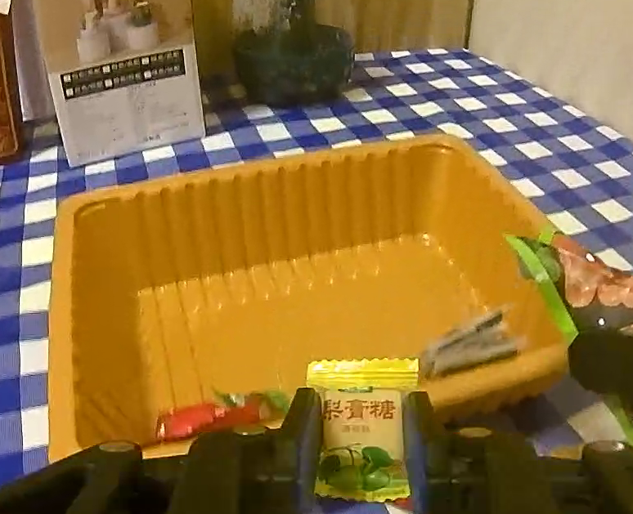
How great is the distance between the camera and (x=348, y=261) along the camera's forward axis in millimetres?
406

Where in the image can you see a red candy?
(206, 419)

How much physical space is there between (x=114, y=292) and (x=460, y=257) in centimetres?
22.4

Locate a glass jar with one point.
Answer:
(294, 23)

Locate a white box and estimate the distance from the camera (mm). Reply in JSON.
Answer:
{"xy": [118, 46], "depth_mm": 476}

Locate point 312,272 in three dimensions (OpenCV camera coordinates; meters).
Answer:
(-0.003, 0.010, 0.398)

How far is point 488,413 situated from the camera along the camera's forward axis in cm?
30.1

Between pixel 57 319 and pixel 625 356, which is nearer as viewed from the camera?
pixel 625 356

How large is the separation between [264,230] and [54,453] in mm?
218

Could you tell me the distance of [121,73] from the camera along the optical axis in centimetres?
49.2

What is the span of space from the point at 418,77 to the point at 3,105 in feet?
1.476

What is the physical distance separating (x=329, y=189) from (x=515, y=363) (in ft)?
0.629

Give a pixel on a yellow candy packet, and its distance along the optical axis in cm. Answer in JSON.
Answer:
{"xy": [362, 435], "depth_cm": 14.7}

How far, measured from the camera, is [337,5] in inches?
21.93

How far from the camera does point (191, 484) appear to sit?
0.084 m

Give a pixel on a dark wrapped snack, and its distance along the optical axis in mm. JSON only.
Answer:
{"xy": [475, 343], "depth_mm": 243}

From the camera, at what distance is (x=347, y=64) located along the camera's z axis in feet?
1.986

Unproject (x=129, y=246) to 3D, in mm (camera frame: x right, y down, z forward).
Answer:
(-118, -7, 371)

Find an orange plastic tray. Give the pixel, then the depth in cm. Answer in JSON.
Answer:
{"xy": [250, 223], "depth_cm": 39.0}

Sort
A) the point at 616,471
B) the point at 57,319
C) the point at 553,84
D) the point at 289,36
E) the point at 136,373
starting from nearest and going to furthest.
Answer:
the point at 616,471
the point at 57,319
the point at 136,373
the point at 289,36
the point at 553,84

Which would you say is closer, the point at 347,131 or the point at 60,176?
the point at 60,176

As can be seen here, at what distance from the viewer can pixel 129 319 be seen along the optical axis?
0.358 m

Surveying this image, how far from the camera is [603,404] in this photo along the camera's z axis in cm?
30.0
